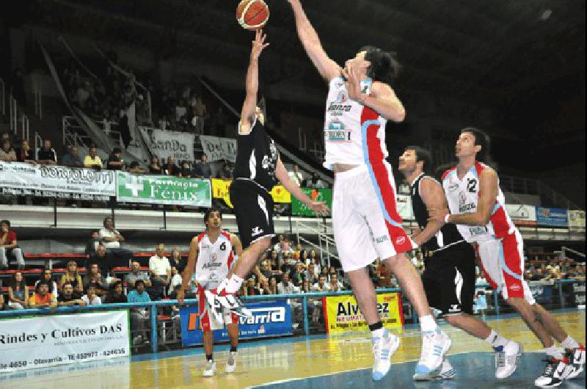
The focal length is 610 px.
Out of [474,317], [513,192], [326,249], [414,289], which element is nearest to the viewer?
[414,289]

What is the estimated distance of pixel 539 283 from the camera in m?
19.0

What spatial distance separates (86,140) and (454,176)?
632 inches

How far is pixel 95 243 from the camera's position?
42.5 ft

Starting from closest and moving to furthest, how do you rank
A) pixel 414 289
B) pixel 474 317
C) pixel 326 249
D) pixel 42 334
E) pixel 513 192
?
pixel 414 289 → pixel 474 317 → pixel 42 334 → pixel 326 249 → pixel 513 192

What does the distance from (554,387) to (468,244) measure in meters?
1.66

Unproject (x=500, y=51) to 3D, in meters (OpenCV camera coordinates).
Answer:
(10.26, -7.10, 30.20)

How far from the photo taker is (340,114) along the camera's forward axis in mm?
4410

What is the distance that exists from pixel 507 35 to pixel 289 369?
1027 inches

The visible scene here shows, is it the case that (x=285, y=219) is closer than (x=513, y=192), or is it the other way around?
(x=285, y=219)

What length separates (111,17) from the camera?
2292 centimetres

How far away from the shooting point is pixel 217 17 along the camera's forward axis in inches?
940

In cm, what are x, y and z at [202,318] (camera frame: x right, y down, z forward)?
(-113, 154, 761)

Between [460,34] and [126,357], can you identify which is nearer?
[126,357]

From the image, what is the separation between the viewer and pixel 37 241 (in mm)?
15641

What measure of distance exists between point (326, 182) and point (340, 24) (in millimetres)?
6965

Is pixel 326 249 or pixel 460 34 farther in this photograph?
pixel 460 34

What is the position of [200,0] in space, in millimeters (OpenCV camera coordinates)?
(-3417, -7144, 22453)

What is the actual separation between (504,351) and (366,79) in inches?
98.6

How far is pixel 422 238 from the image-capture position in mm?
5027

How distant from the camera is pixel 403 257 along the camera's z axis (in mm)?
4297

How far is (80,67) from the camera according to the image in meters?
21.3

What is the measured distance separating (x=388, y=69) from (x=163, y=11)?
20.2 meters
